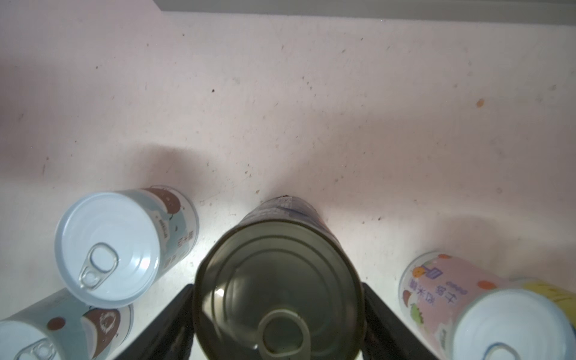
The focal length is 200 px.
is pixel (118,210) nearer to camera compared to pixel (156,46)
Write 1 for yes and 0 for no.
=> 1
Of pixel (429,120) and pixel (439,341), which one is farther from the camera?
=> pixel (429,120)
Say which is nearer to the lens: pixel (85,261) or pixel (54,172).
=> Pretty sure it's pixel (85,261).
please estimate depth for pixel (290,159)
A rough figure will do.
=> 19 centimeters.
